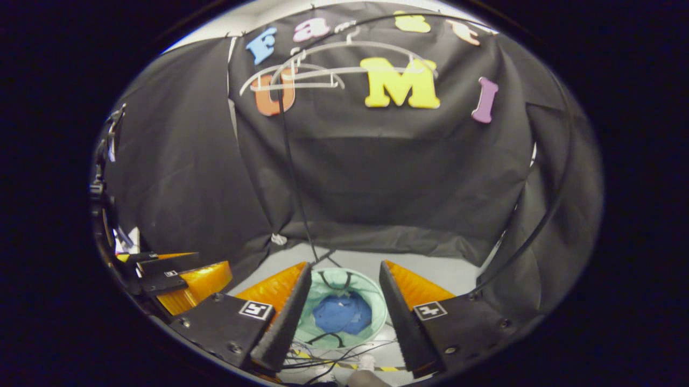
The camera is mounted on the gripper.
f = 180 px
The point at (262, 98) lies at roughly 721 millimeters from the camera.
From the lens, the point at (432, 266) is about 976 millimeters away.
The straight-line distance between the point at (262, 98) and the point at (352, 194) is 831 millimeters.
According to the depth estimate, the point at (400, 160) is 798 millimeters from the camera.
